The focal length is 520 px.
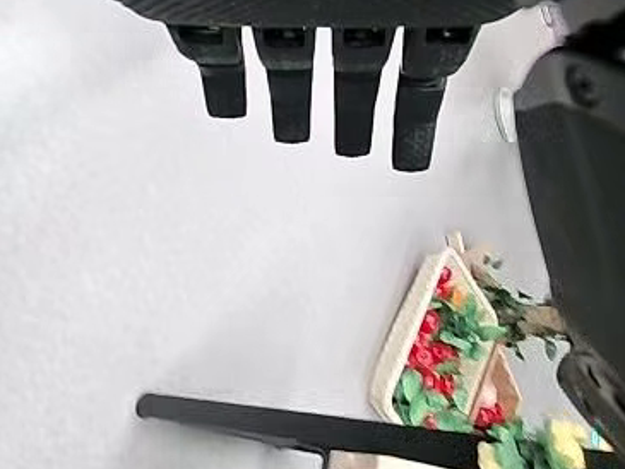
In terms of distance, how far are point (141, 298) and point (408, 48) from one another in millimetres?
666

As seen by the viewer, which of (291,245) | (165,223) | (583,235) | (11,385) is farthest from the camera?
(291,245)

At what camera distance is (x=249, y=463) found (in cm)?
84.5

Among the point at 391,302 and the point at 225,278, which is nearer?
the point at 225,278

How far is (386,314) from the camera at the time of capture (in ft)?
3.92

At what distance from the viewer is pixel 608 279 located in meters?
0.08

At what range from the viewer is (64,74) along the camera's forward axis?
2.140 feet

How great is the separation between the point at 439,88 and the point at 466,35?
3.9 cm

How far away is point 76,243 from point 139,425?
0.25 m

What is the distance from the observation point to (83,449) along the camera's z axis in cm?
64.6

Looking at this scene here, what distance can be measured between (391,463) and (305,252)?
0.60 metres

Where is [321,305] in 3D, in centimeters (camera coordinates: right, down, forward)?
(1.7, 13.3, 101.2)

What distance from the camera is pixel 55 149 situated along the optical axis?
640 millimetres

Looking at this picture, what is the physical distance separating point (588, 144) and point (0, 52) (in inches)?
27.27

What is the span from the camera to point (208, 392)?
0.79 meters

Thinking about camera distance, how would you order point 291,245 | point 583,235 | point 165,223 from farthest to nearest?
point 291,245 > point 165,223 > point 583,235

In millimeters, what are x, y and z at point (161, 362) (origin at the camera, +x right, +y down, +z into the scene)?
(-207, 173, 738)

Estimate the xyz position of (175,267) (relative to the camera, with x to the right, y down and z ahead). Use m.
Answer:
(-0.199, 0.046, 0.764)

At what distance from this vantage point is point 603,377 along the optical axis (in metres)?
0.09

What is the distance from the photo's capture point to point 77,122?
66.4 cm

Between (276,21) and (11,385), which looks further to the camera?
(11,385)

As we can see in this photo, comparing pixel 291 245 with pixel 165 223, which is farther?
pixel 291 245

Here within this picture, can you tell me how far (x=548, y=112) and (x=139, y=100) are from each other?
2.439ft
